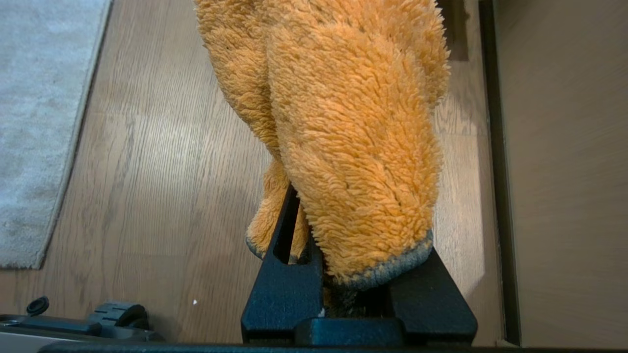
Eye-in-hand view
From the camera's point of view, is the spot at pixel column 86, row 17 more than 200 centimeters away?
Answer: nope
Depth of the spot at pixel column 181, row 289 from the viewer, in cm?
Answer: 61.7 centimeters
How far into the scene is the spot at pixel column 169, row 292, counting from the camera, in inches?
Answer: 24.2 inches
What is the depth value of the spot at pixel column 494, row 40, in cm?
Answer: 70.7 centimeters
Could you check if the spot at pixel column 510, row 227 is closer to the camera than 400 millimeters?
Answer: nope
